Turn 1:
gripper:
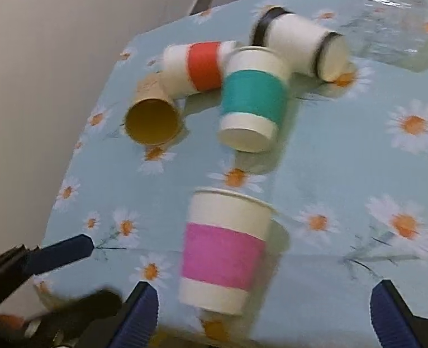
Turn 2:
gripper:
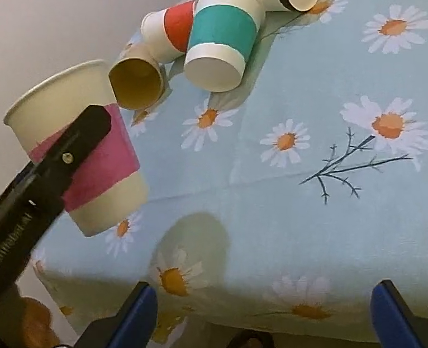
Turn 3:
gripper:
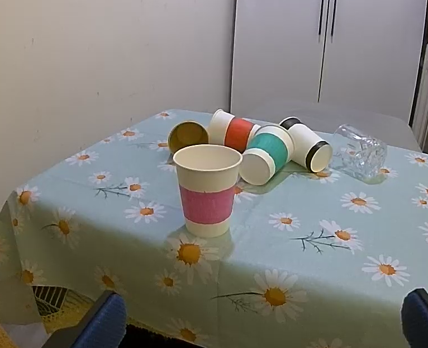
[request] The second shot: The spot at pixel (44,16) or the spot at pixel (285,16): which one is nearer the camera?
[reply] the spot at pixel (285,16)
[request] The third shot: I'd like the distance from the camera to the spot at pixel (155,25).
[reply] 48.7in
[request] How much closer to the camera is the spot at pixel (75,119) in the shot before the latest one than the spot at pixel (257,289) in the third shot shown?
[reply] 6.7in
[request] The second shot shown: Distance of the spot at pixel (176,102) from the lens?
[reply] 14.9in
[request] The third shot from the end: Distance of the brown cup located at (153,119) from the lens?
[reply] 16.9in
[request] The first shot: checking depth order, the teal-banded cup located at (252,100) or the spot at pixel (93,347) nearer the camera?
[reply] the spot at pixel (93,347)
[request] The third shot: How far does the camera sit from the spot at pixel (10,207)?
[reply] 19.7in
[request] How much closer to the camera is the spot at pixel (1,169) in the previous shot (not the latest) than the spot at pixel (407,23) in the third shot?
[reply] 26.8in
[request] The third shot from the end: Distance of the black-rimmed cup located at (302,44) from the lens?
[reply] 12.7in
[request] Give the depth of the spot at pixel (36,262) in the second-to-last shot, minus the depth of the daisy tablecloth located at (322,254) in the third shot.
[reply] 3.7in
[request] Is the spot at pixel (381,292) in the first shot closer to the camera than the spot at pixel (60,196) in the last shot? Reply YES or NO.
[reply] YES
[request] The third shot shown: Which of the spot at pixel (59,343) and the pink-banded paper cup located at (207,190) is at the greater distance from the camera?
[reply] the pink-banded paper cup located at (207,190)
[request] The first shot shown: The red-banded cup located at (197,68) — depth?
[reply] 15.6in
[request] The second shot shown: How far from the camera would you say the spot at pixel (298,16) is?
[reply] 12.4in
